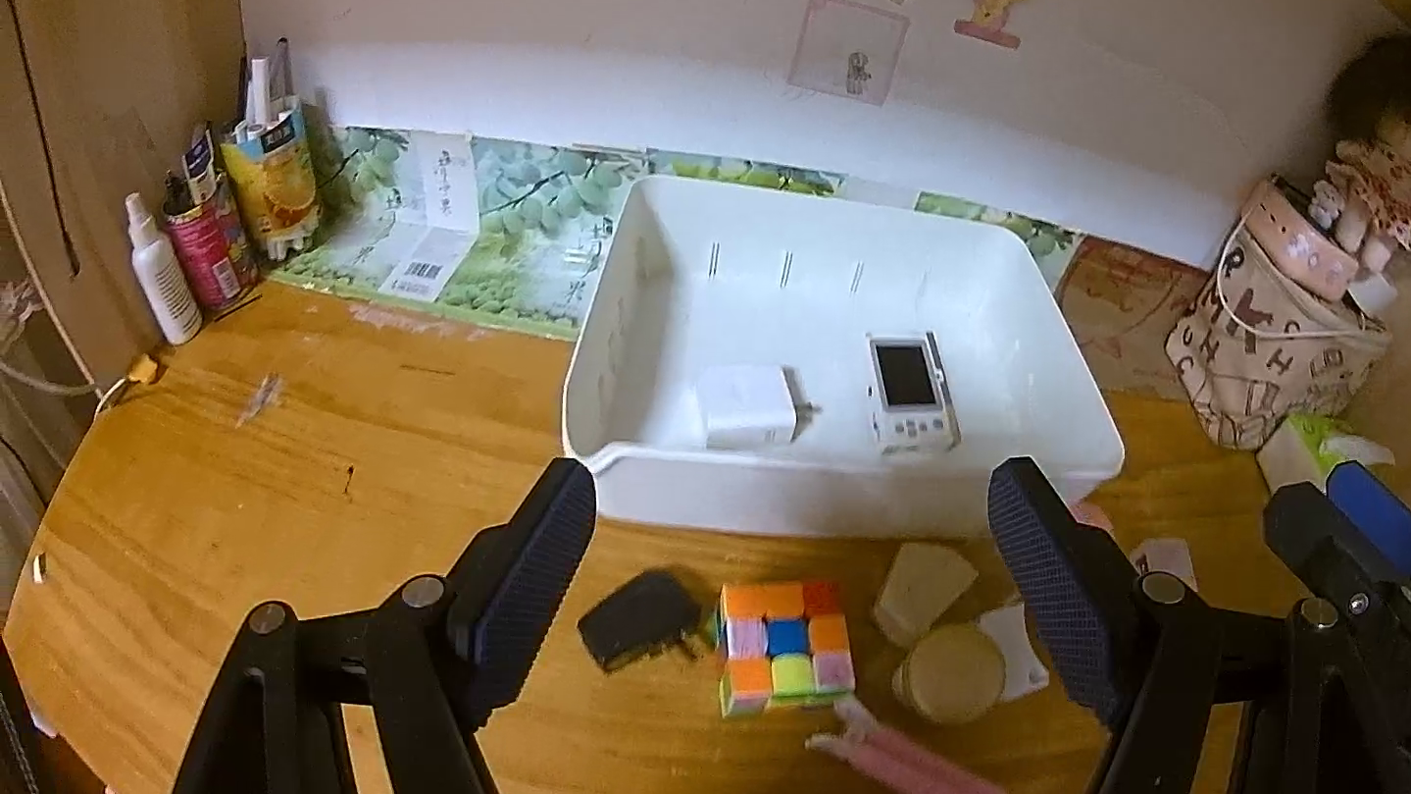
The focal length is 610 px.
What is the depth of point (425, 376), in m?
0.362
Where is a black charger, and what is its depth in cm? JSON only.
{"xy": [639, 620], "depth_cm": 25.5}
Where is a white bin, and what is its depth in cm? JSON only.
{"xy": [843, 483], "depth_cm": 27.6}
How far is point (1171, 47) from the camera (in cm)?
36.1
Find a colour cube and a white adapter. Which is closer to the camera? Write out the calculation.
Colour cube: pixel (785, 646), depth ≈ 22.2 cm
White adapter: pixel (750, 406), depth ≈ 35.4 cm
Compare the depths: 22.2 < 35.4
Closer to the camera: colour cube
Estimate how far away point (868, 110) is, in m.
0.417
